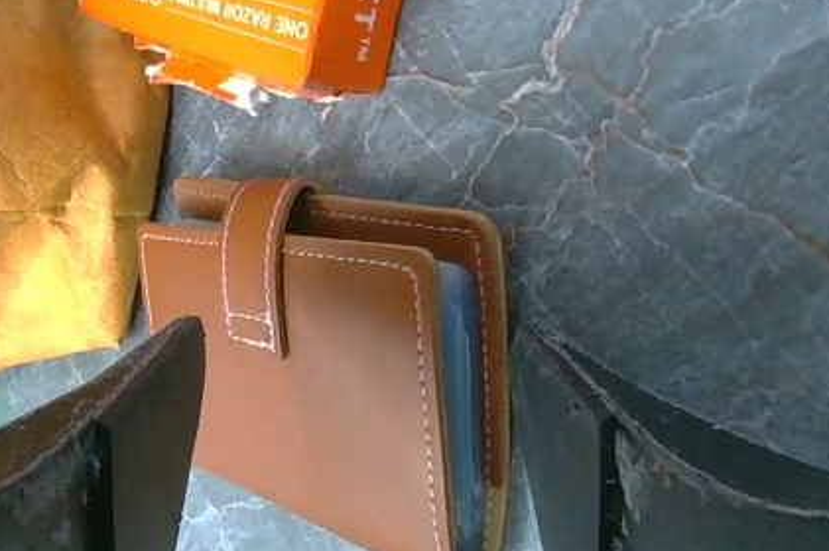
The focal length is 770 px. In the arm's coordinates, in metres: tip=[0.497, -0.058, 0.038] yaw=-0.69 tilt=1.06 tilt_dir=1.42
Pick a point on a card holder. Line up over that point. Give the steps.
Card holder: pixel (316, 290)
Going straight down, the gripper lands at: (357, 335)
Gap right in the image ≈ -0.011 m
Gap up in the image ≈ 0.008 m
Image right, in the arm's axes = (cos(yaw), sin(yaw)) = (cos(-0.69), sin(-0.69)) = (0.771, -0.637)
Image up, in the arm's axes = (-sin(yaw), cos(yaw)) = (0.637, 0.771)
Move = gap right · image right + gap up · image up = -0.011 · (0.771, -0.637) + 0.008 · (0.637, 0.771) = (-0.003, 0.013) m
New position = tip + move = (0.497, -0.058) + (-0.003, 0.013) = (0.494, -0.045) m
Length of the move = √((-0.003)² + 0.013²) = 0.013 m
Lined up before moving (within 0.02 m)? 0.013 < 0.02, so yes
